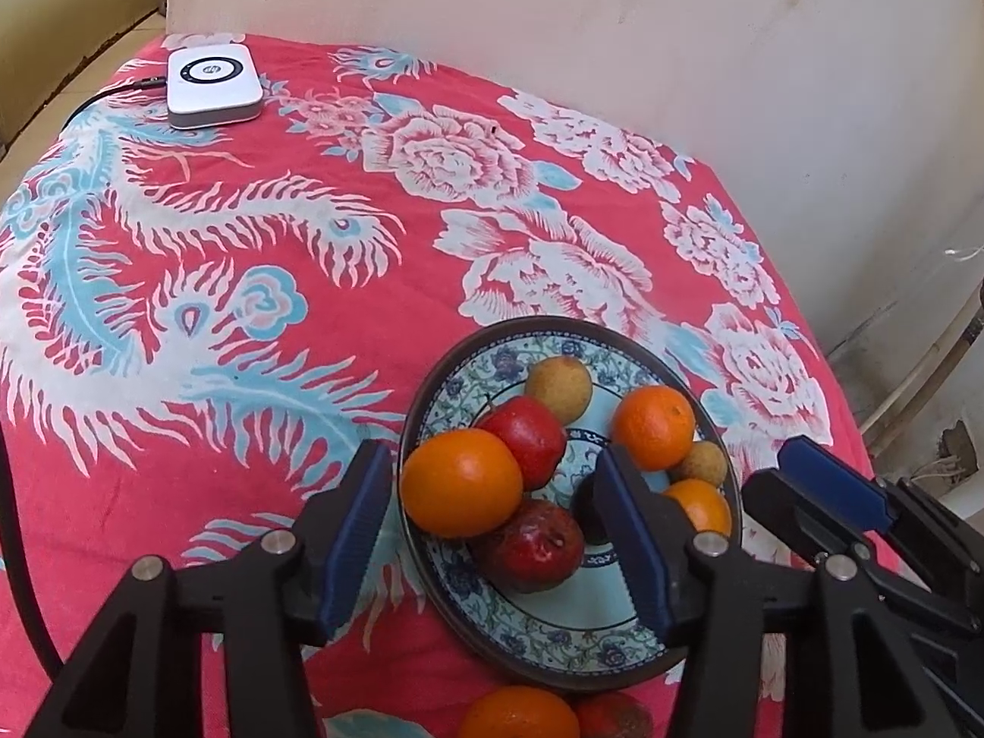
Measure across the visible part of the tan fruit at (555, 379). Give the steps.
True size ≈ 2.5 cm
Endpoints: (536, 363), (587, 406)
Apparent size = √((587 − 536)² + (406 − 363)²) = 67 px
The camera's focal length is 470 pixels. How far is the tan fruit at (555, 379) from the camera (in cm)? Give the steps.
Depth = focal length × true size / apparent size = 470 × 2.5 / 67 = 17.5 cm
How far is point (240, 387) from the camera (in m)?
0.14
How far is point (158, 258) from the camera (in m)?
0.16
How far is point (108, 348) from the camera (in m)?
0.13
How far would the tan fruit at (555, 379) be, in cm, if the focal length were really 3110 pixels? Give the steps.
Depth = focal length × true size / apparent size = 3110 × 2.5 / 67 = 116.0 cm
